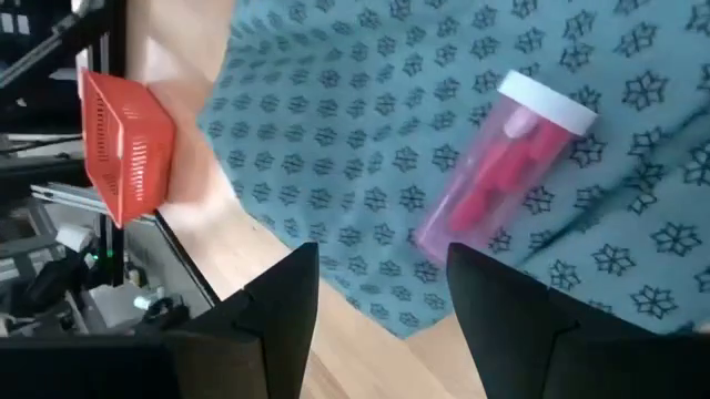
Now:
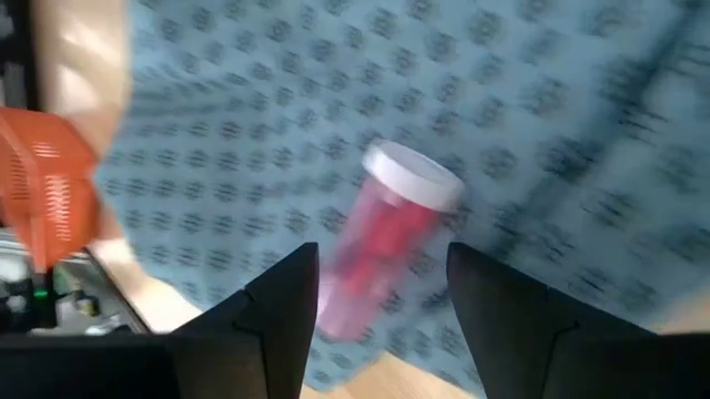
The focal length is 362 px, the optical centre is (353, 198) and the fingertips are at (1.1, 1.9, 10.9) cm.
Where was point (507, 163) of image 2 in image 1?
[659, 88]
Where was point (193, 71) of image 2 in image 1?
[299, 19]
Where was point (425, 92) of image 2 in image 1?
[550, 31]
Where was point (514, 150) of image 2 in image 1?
[668, 74]
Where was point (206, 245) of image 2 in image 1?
[308, 185]
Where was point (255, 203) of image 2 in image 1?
[356, 146]
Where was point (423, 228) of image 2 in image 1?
[553, 156]
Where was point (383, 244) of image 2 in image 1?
[503, 175]
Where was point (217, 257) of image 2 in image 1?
[319, 196]
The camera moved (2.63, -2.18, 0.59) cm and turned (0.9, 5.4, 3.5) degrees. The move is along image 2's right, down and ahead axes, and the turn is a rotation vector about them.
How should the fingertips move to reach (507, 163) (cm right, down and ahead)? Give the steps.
Same point in image 1: (659, 88)
Lens distortion: small
With the camera's turn undone = (659, 88) rotated by (-0.9, -5.4, -3.5) degrees = (597, 85)
Shift in x = 597 - 507 = 90 px
Pixels from centre = 597 - 353 = 244 px
Depth = (focal length × move right - pixels from centre × move ahead) / shift = (362 × 2.63 - 244 × 0.59) / 90 = (952.06 - 143.96) / 90 = 808.1 / 90 = 9.0 cm
Right of the camera = (x - centre x) × depth / focal length = (507 - 353) × 9.0 / 362 = 3.8 cm
Down from the camera = (y - centre y) × depth / focal length = (163 - 198) × 9.0 / 362 = -0.9 cm
Offset = (right, down, depth) - fingertips = (3.8, -0.9, 9.0) - (1.1, 1.9, 10.9) = (2.7, -2.8, -1.9) cm
Between the fingers? no
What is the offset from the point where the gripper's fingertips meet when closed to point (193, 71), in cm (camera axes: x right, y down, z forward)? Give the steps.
Same point in image 1: (299, 19)
Lens distortion: small
With the camera's turn undone = (299, 19) rotated by (-0.9, -5.4, -3.5) degrees = (253, 27)
Shift in x = 253 - 193 = 60 px
Pixels from centre = 253 - 353 = -100 px
Depth = (focal length × move right - pixels from centre × move ahead) / shift = (362 × 2.63 - (-100) × 0.59) / 60 = (952.06 - (-59)) / 60 = 1011.06 / 60 = 16.9 cm
Right of the camera = (x - centre x) × depth / focal length = (193 - 353) × 16.9 / 362 = -7.5 cm
Down from the camera = (y - centre y) × depth / focal length = (71 - 198) × 16.9 / 362 = -5.9 cm
Offset = (right, down, depth) - fingertips = (-7.5, -5.9, 16.9) - (1.1, 1.9, 10.9) = (-8.6, -7.8, 6.0) cm
Between the fingers? no
